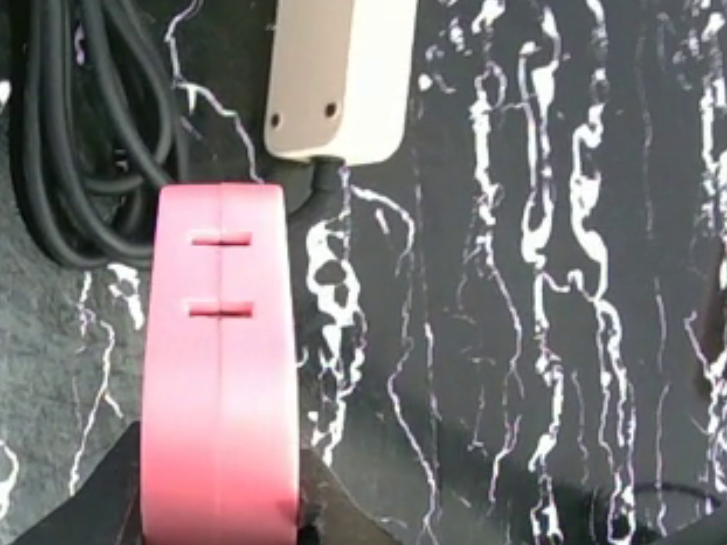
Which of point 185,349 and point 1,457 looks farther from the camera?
point 1,457

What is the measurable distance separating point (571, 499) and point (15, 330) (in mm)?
310

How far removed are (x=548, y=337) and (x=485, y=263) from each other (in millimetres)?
59

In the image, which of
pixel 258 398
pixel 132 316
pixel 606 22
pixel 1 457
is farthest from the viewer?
pixel 606 22

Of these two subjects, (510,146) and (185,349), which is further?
(510,146)

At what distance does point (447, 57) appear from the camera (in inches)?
16.39

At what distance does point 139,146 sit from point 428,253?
0.156 metres

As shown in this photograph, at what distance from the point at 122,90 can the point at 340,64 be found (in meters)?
0.076

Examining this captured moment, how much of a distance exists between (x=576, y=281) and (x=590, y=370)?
48 mm

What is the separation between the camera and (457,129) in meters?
0.421

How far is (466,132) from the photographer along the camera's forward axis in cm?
42.5

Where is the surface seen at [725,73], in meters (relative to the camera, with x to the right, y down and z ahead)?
(0.208, -0.114, 0.569)

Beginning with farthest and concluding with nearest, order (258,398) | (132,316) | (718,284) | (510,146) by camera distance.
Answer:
(718,284), (510,146), (132,316), (258,398)

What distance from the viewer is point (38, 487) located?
291 mm

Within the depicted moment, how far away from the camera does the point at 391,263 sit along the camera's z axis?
39.6 centimetres

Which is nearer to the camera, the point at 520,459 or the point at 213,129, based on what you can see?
the point at 213,129

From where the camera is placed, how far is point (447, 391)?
16.53 inches

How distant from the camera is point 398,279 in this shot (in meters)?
0.399

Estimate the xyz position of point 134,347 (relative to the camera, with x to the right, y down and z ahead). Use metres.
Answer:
(-0.081, 0.026, 0.315)

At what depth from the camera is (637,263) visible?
1.690ft

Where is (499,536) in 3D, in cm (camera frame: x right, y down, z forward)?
(6.5, 12.8, 44.5)

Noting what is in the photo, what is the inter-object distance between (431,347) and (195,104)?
15.4 cm

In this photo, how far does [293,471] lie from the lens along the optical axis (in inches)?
4.11
